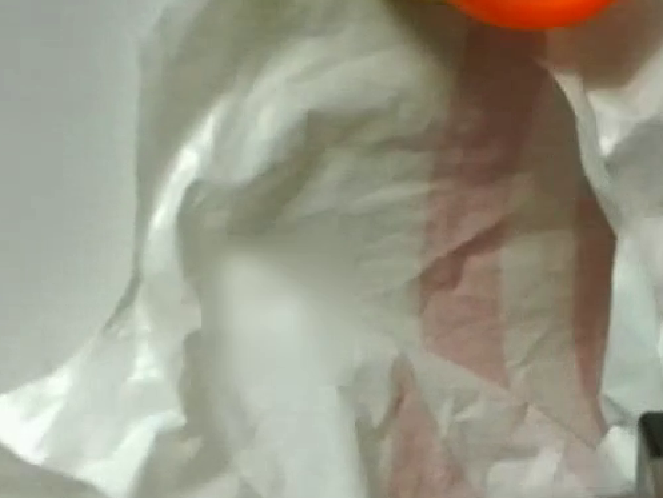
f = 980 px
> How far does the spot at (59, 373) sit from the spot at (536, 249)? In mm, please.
~106 mm
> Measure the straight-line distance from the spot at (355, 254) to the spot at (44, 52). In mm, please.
Estimated: 71 mm.
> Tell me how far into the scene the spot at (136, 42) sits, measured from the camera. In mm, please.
Estimated at 209 mm.
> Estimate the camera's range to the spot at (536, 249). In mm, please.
The depth is 223 mm.
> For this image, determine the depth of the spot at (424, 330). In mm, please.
About 223 mm from the camera.
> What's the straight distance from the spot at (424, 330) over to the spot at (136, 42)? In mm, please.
Around 84 mm, point to point.
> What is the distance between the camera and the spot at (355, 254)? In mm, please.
I'd say 217 mm.
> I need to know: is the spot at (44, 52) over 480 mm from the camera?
nope
